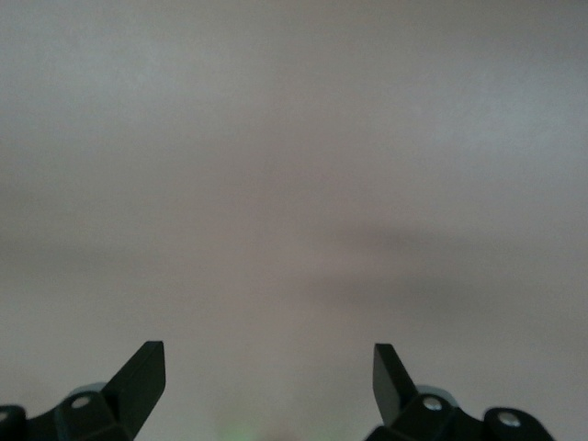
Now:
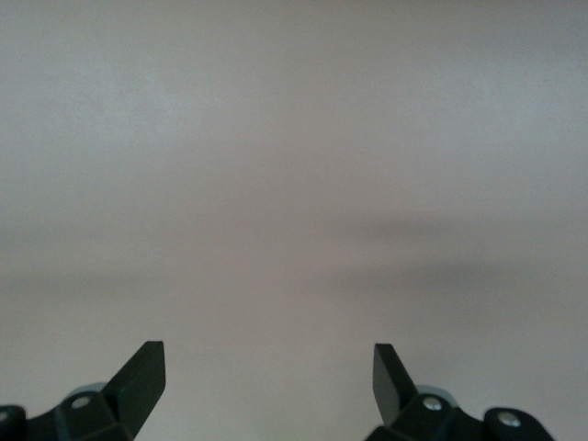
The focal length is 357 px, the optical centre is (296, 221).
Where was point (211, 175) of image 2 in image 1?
[191, 136]
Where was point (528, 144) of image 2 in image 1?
[519, 145]
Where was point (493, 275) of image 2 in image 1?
[468, 275]
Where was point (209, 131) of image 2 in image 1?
[192, 90]
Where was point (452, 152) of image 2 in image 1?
[442, 143]
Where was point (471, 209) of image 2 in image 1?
[454, 205]
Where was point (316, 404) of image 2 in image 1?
[274, 388]
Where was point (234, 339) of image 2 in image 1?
[197, 312]
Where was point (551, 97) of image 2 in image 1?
[548, 100]
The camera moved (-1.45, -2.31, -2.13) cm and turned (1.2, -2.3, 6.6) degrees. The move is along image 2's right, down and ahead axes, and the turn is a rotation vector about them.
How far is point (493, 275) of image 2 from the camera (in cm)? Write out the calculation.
Match in image 1: (468, 275)
Lens distortion: small
With the camera's turn undone = (468, 275) rotated by (-1.2, 2.3, -6.6) degrees = (492, 262)
Parallax in y = 262 − 275 = -13 px
Pixels from centre = 262 − 221 = 41 px
Depth = (focal length × move down − pixels from centre × move ahead) ÷ parallax = (357 × (-2.31) − 41 × (-2.13)) ÷ (-13) = (-824.67 − (-87.33)) ÷ (-13) = -737.34 ÷ (-13) = 56.7 cm
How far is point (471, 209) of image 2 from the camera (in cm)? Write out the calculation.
Match in image 1: (454, 205)
Lens distortion: small
With the camera's turn undone = (454, 205) rotated by (-1.2, 2.3, -6.6) degrees = (469, 193)
Parallax in y = 193 − 209 = -16 px
Pixels from centre = 193 − 221 = -28 px
Depth = (focal length × move down − pixels from centre × move ahead) ÷ parallax = (357 × (-2.31) − (-28) × (-2.13)) ÷ (-16) = (-824.67 − 59.64) ÷ (-16) = -884.31 ÷ (-16) = 55.3 cm
